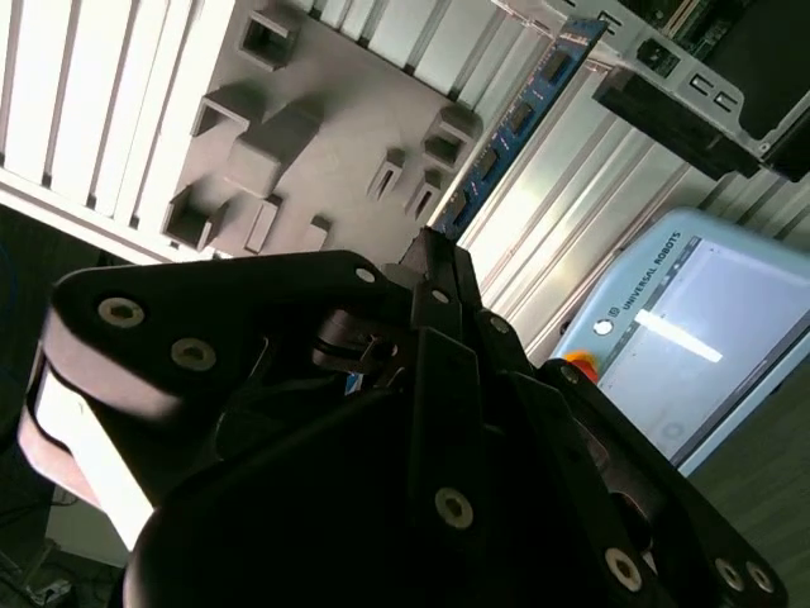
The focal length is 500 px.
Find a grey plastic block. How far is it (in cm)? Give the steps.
Pixel: (234, 101)
Opposite edges: (197, 112), (264, 103)
Apparent size = √((264 - 197)² + (112 - 103)²) = 68 px
True size ≈ 5.4 cm
Distance from the camera = focal length × true size / apparent size = 500 × 5.4 / 68 = 39.7 cm
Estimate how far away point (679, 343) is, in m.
0.473
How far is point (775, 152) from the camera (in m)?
0.243
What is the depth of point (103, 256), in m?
1.258
